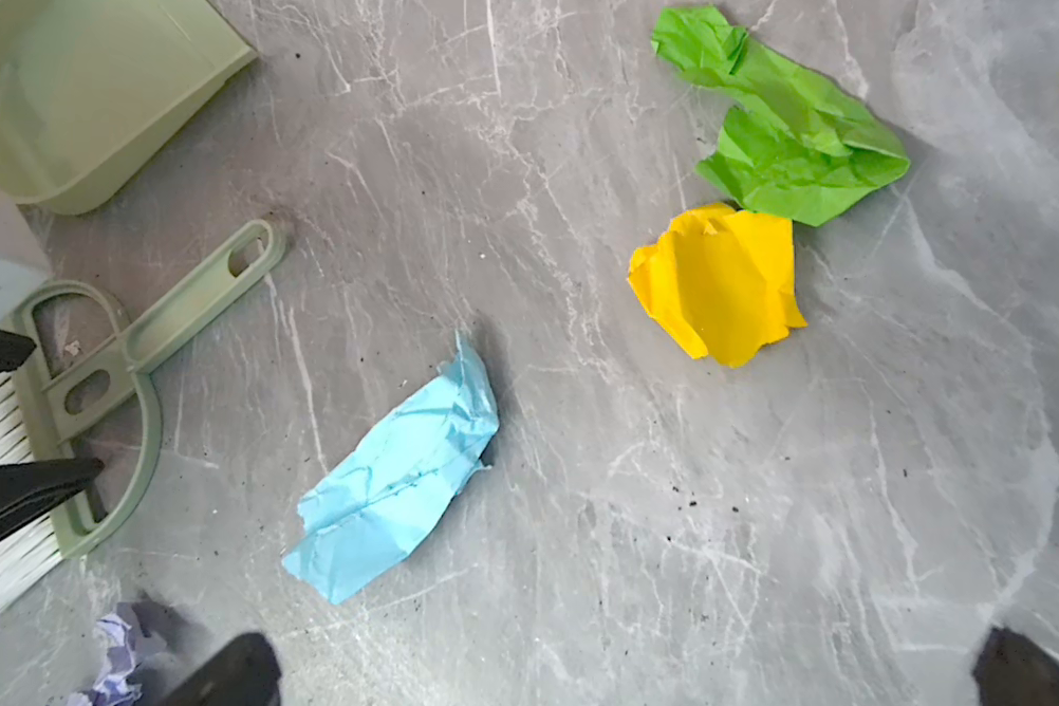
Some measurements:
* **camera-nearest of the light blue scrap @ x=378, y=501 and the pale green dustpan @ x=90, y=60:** The light blue scrap
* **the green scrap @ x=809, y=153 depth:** 25 centimeters
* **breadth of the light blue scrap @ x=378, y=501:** 4 centimeters
